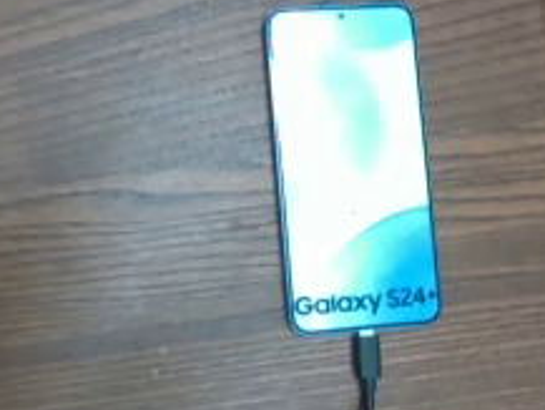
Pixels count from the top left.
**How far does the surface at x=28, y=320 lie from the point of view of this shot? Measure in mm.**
374 mm.

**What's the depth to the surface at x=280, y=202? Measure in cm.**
39.8 cm.

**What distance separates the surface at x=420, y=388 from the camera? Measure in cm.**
41.6 cm.

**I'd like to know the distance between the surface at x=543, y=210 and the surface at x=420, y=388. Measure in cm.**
11.1 cm.

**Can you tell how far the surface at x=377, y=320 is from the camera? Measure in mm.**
404 mm.

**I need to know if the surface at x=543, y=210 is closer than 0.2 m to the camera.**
No.

